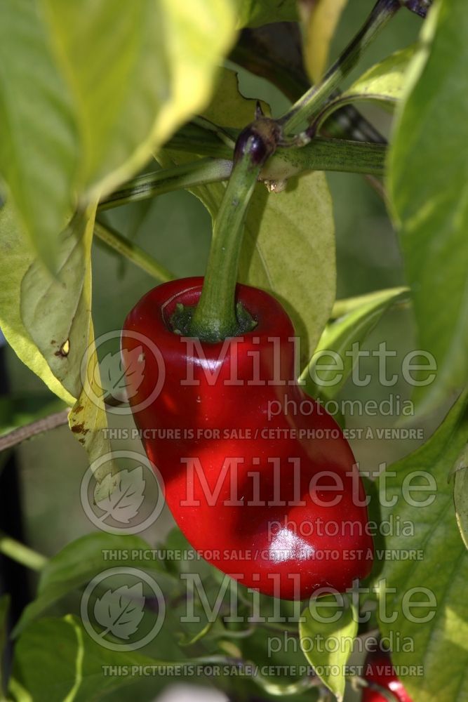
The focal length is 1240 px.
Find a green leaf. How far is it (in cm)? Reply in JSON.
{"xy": [281, 231], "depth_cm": 34.6}
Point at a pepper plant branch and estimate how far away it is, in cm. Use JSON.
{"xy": [271, 170], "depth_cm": 28.4}
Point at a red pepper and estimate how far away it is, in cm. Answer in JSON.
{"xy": [248, 449], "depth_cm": 29.5}
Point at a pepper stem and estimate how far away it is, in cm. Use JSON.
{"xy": [231, 235], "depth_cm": 27.7}
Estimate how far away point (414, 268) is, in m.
0.20
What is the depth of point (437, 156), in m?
0.20
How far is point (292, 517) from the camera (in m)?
0.30
